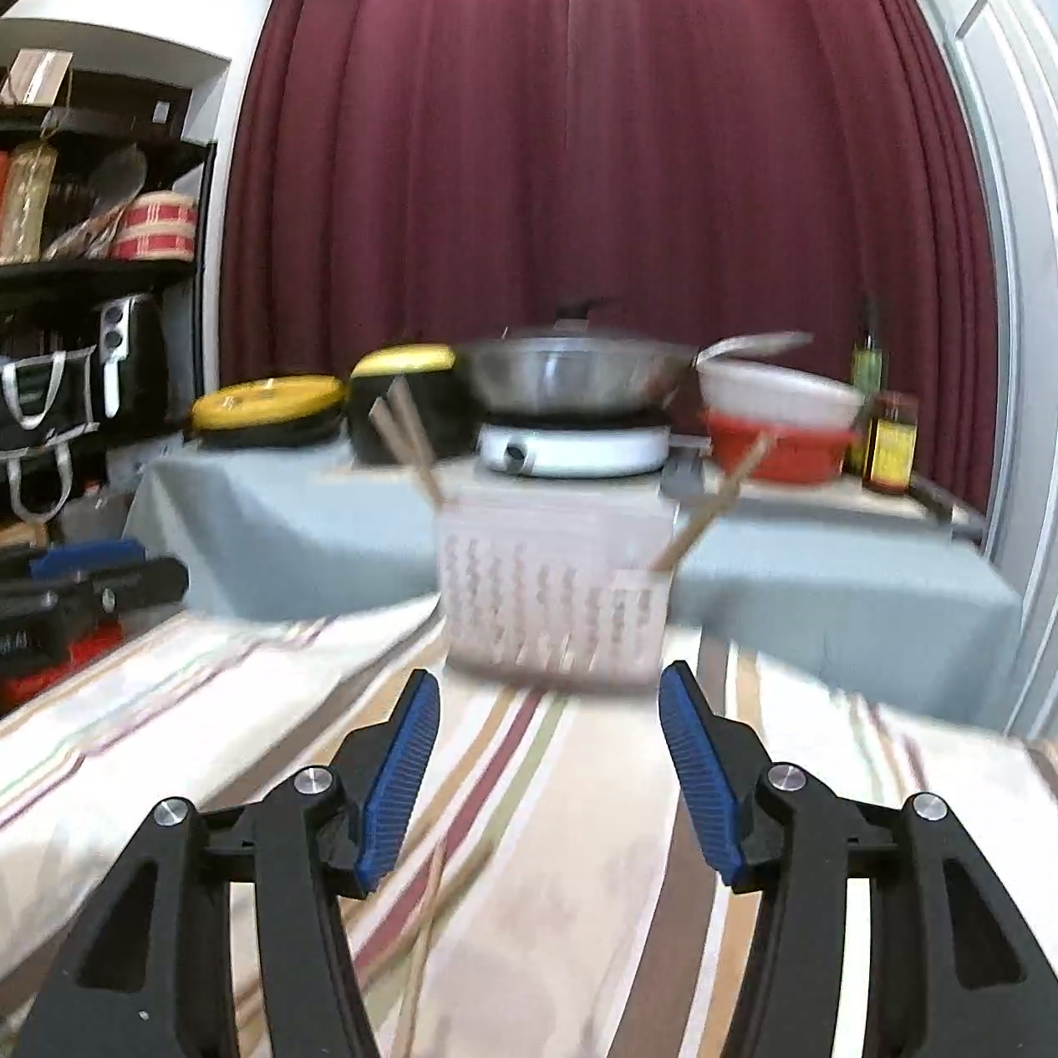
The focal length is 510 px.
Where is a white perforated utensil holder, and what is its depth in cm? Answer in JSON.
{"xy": [548, 590], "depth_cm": 38.2}
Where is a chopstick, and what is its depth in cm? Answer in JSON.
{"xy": [719, 504], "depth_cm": 30.6}
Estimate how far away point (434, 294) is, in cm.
102.7
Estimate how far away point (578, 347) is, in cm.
51.2
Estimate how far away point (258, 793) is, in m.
0.283
